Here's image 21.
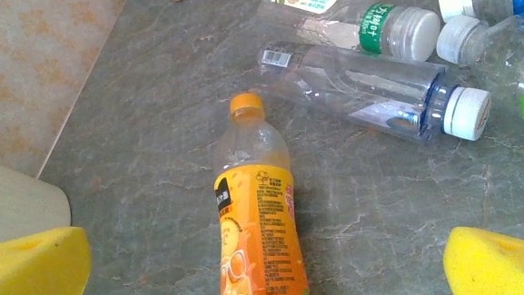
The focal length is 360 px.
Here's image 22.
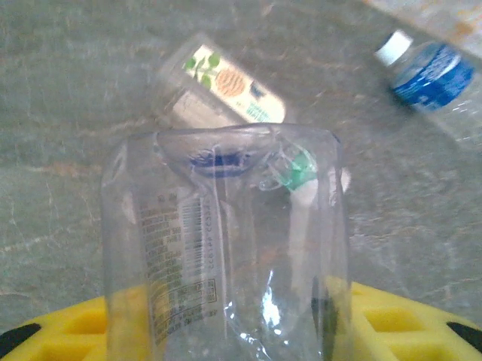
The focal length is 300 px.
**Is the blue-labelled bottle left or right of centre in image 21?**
right

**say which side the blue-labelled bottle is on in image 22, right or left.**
right

